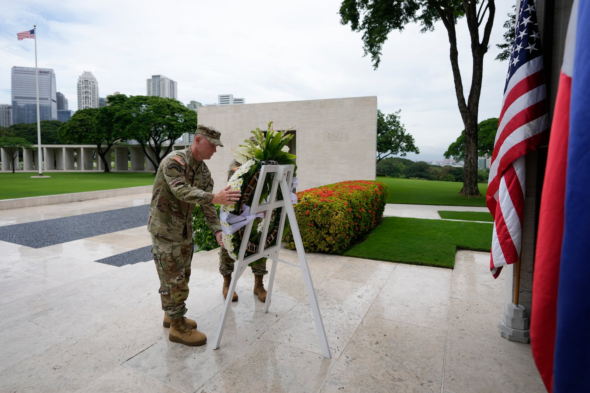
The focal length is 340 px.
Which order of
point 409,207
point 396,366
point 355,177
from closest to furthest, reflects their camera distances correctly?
point 396,366, point 409,207, point 355,177

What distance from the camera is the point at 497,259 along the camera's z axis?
3.39m

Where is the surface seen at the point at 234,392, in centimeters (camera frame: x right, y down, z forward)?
(-46, 148, 256)

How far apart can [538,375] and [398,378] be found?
1171 mm

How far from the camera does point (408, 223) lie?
9.59 metres

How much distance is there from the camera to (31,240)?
770 centimetres

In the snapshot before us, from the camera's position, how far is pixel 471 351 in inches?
124

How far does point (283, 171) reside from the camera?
3125 millimetres

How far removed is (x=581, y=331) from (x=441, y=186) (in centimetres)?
2562

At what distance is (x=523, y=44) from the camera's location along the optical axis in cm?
315

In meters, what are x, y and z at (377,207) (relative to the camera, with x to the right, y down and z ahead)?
(2.30, 0.31, 9.41)

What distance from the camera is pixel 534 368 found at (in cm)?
292

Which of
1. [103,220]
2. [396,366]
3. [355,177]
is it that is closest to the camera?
[396,366]

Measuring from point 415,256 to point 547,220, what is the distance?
223 inches

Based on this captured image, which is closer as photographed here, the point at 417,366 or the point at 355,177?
the point at 417,366

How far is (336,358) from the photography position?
3.03 meters

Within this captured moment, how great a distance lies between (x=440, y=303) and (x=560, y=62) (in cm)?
291

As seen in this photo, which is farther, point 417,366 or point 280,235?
point 280,235

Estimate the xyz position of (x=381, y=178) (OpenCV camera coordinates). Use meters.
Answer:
(8.00, -1.65, 31.41)

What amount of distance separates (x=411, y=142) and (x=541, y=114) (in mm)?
39312

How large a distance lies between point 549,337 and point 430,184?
26.6 meters

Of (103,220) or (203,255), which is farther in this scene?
(103,220)

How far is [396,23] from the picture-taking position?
1706 cm
